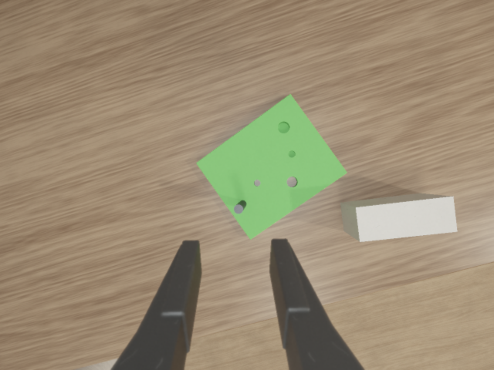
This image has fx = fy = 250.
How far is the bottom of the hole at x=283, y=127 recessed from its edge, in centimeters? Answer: 0.7 cm
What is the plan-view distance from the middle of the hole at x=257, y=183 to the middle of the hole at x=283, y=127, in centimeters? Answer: 6.4 cm
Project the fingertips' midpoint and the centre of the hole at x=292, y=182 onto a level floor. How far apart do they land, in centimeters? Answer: 5.1 cm
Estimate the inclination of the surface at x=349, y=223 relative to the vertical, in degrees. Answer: 0°
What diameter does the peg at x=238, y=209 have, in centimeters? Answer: 0.8 cm
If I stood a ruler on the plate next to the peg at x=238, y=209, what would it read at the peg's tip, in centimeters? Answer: 4.4 cm
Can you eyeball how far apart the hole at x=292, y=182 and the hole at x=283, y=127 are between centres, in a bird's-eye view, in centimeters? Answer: 5.7 cm
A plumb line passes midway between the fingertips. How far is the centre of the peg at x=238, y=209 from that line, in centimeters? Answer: 1.2 cm
